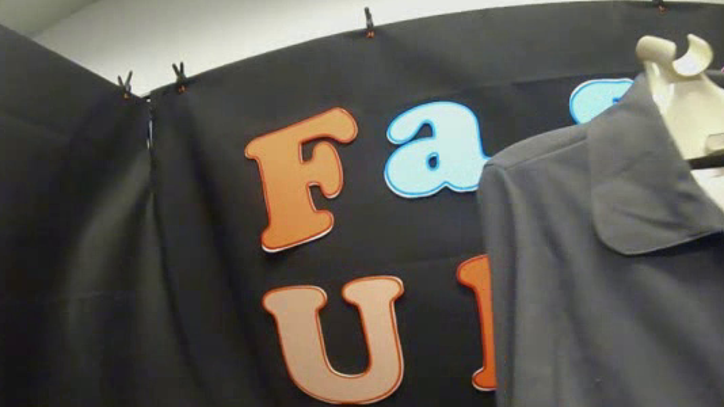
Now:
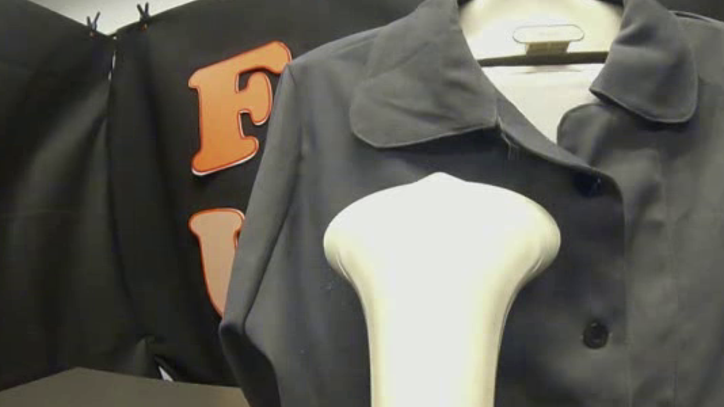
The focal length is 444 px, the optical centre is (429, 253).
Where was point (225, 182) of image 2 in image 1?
[302, 259]
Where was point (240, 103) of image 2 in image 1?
[307, 175]
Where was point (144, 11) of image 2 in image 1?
[180, 71]
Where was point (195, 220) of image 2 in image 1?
[270, 298]
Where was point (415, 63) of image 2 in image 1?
[638, 171]
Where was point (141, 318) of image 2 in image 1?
[213, 398]
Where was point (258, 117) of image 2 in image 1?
[330, 190]
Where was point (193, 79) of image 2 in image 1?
[249, 148]
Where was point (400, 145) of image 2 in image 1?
[647, 252]
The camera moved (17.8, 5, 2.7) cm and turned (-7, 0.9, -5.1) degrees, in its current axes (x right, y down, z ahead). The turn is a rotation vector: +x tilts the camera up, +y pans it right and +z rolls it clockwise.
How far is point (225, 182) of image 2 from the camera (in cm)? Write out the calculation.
Same point in image 1: (302, 259)
Lens distortion: too large to triangulate
Estimated depth ≈ 99.7 cm
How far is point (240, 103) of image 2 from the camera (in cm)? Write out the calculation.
Same point in image 1: (307, 175)
Lens distortion: too large to triangulate
Estimated depth ≈ 97.5 cm
